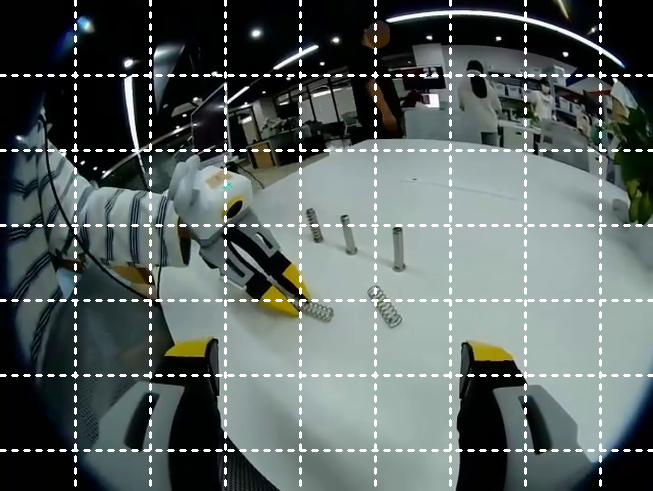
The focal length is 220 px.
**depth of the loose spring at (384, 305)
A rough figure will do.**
about 22 cm

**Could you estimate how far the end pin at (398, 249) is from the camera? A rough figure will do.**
about 25 cm

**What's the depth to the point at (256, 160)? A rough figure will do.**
about 473 cm

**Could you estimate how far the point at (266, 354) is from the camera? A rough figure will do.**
about 20 cm

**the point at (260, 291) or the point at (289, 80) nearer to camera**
the point at (260, 291)

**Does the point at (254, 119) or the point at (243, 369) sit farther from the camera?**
the point at (254, 119)

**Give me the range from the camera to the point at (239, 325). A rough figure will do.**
about 24 cm

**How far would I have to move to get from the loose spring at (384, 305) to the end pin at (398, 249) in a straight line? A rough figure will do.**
about 7 cm

